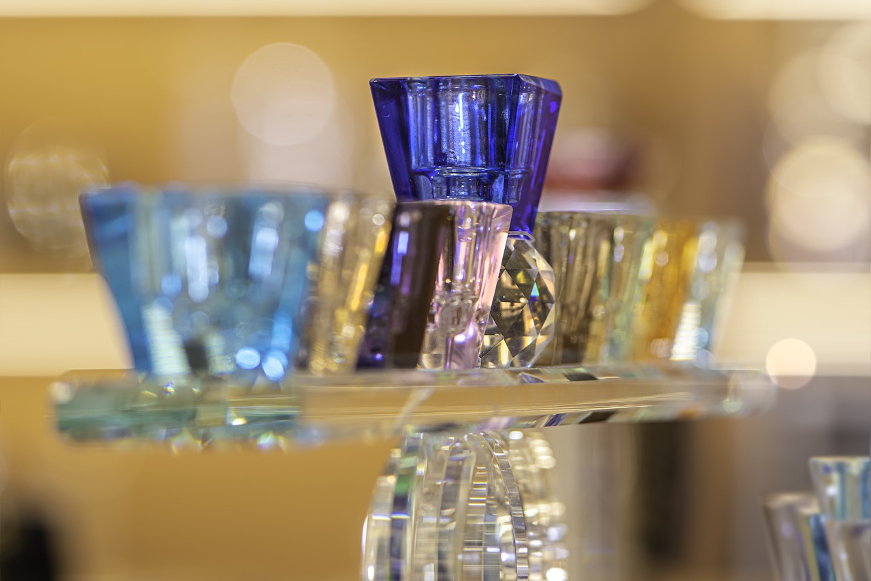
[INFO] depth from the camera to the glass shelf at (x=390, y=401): 62 cm
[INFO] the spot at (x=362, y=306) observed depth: 68 cm
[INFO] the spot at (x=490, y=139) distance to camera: 77 cm
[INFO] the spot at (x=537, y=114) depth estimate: 79 cm
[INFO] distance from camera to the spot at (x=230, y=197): 65 cm
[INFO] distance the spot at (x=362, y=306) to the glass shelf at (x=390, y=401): 8 cm
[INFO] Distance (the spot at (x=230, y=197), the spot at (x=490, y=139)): 16 cm
